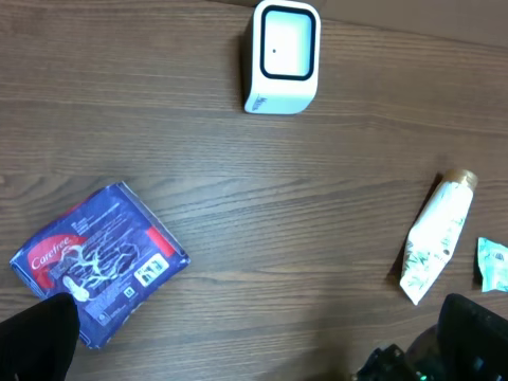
gripper-frame vertical shift to the small white scanner: 4.4 cm up
fingertips to the small white scanner along approach axis: 38.4 cm
gripper lateral delta to the small white scanner: 3.2 cm right
